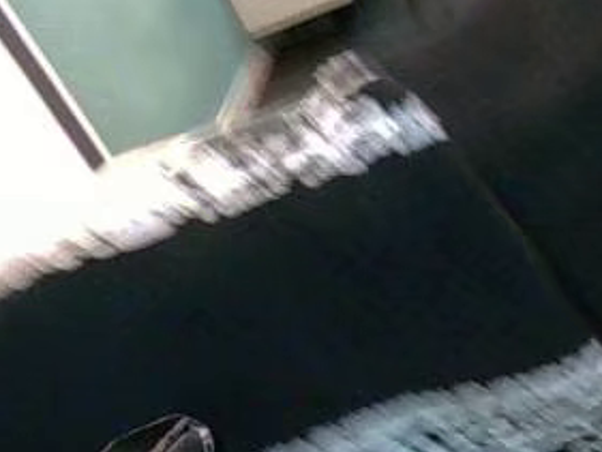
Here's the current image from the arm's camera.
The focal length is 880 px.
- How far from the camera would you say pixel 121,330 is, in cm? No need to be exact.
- 11 centimeters from the camera.
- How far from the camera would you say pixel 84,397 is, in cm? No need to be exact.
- The depth is 11 centimeters.
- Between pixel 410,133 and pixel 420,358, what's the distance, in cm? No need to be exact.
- Around 3 centimeters.
